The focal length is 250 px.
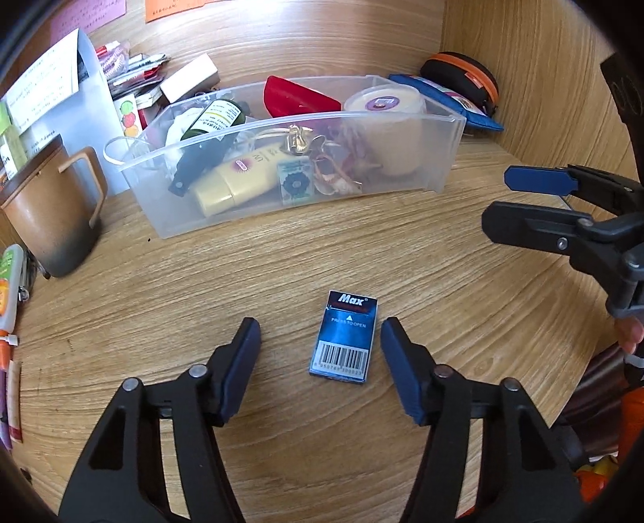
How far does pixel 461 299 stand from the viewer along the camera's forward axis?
13.8cm

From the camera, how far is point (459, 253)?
0.532ft

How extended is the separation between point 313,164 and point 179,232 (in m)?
0.114

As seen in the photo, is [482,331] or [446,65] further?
[446,65]

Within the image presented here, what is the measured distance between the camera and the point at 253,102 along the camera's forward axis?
0.234 m

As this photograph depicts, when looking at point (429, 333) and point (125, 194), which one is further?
point (125, 194)

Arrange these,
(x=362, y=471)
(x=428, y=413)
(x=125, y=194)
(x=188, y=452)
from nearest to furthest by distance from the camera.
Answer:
(x=188, y=452)
(x=428, y=413)
(x=362, y=471)
(x=125, y=194)

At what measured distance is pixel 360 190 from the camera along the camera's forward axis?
0.191 meters

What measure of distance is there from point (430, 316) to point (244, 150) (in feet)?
0.488

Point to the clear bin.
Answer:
[443, 161]

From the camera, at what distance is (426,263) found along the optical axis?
0.156 metres

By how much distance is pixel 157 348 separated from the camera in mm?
115

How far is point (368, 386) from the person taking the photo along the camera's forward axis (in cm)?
10.8

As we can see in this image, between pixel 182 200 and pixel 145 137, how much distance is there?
78mm

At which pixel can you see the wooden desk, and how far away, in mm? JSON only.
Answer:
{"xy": [282, 262], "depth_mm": 156}

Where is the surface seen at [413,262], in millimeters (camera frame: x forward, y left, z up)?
(157, -61, -1)

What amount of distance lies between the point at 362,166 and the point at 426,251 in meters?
0.077

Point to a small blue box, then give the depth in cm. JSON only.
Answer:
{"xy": [344, 336], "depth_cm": 11.7}

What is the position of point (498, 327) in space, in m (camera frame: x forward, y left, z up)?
(0.123, -0.112, -0.042)

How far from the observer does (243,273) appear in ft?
0.492
